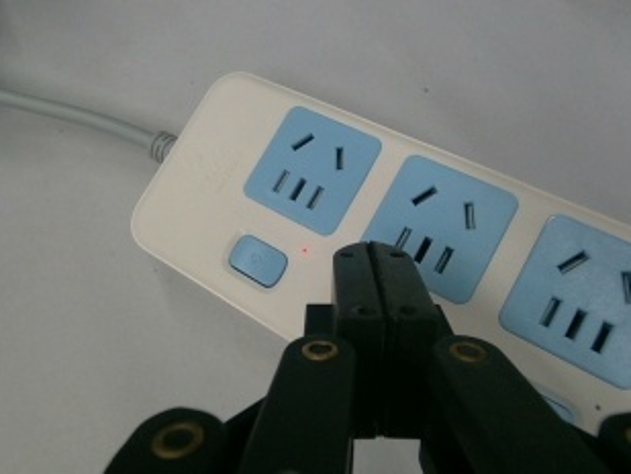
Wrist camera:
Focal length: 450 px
I'd like to know the distance between the small blue button seen at (258, 260) and the power strip seen at (613, 311). Give it in centimeters. Just the number.
=> 9.5
What does the small blue button seen at (258, 260) measure across (centimeters)? Just the number.
=> 1.1
Tell me the distance from the viewpoint to the small blue button seen at (258, 260). Give it in centimeters. Just the number.
=> 13.4
